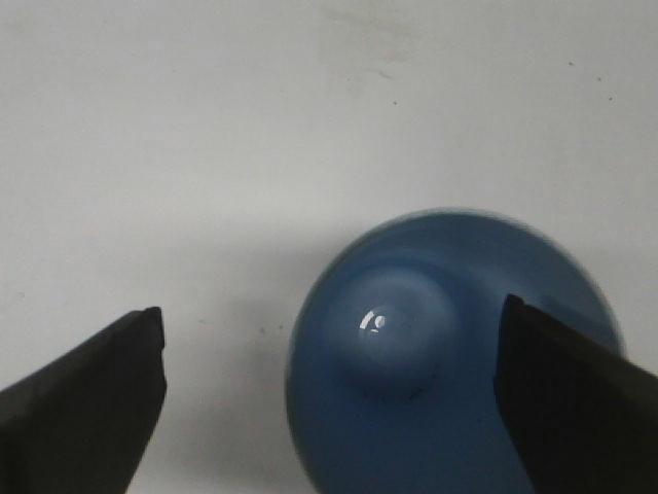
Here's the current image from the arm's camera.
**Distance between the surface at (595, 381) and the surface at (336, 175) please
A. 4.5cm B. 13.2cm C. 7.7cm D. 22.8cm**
B

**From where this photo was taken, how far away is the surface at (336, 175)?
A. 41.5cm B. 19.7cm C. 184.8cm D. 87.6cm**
B

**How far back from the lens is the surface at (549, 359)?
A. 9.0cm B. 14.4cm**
A

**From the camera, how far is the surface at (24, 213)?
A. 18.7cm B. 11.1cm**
A

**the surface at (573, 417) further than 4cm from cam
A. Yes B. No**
A

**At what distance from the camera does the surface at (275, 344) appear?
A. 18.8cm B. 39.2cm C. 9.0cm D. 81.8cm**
A

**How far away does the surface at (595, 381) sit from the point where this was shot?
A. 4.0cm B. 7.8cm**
B

